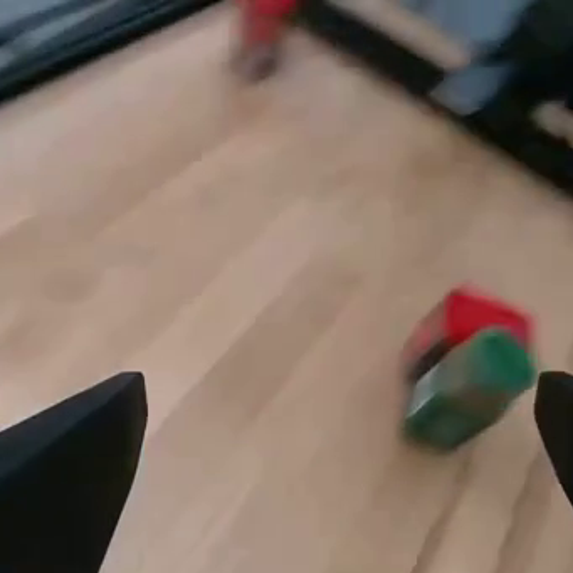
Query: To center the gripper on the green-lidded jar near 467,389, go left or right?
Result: Right.
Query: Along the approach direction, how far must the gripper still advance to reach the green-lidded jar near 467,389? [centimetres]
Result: It's 19.3 cm.
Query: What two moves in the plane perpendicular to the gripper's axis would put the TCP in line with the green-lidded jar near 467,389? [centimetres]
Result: Shift 9.8 cm right and 10.1 cm down.
